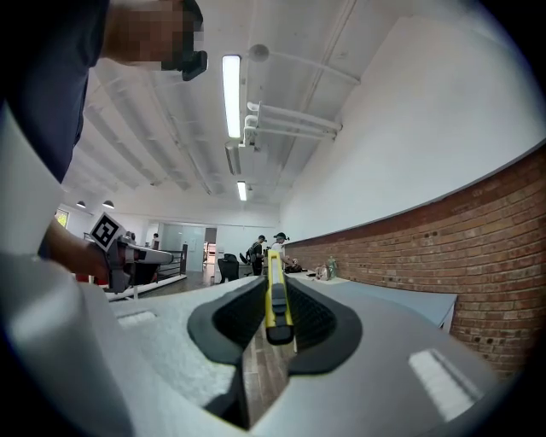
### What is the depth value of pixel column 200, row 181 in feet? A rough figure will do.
12 feet

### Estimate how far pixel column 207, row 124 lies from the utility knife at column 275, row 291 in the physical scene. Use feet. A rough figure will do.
9 feet

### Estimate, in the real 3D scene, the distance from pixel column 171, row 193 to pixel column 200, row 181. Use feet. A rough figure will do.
7 feet

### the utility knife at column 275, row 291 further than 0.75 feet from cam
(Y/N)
N

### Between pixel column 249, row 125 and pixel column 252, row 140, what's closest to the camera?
pixel column 249, row 125

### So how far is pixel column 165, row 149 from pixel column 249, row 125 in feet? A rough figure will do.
8 feet

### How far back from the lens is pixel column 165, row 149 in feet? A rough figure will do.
8 feet

